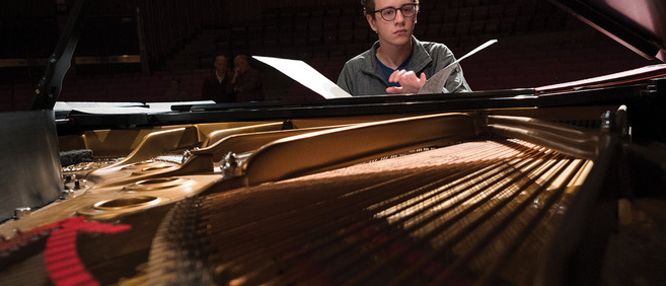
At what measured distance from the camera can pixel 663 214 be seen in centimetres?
90

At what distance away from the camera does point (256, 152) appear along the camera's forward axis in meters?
1.38

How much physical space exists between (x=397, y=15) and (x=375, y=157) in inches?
62.0

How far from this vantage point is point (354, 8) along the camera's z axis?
39.2ft

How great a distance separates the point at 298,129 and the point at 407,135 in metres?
0.43

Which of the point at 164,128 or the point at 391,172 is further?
the point at 164,128

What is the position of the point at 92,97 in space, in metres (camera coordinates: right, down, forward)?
(-3.81, -0.72, 9.06)

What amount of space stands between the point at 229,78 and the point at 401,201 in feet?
16.0

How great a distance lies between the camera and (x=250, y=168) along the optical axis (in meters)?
1.38

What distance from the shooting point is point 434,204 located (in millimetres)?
1010

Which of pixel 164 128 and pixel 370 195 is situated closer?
pixel 370 195

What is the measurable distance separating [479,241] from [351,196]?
0.41m

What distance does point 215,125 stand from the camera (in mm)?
2158

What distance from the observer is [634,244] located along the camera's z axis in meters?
0.83

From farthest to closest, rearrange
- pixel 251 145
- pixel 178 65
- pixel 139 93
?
pixel 178 65 → pixel 139 93 → pixel 251 145

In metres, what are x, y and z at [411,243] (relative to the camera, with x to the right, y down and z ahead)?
(0.12, 0.15, 0.78)

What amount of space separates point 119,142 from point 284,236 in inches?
61.0

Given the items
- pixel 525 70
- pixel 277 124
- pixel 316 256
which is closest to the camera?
pixel 316 256

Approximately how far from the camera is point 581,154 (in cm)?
127

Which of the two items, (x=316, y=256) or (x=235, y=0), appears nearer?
(x=316, y=256)

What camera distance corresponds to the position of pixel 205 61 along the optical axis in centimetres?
1076

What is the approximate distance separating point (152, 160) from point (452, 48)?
7.98 metres

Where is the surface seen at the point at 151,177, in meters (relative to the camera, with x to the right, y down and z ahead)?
(-0.47, 0.09, 1.48)
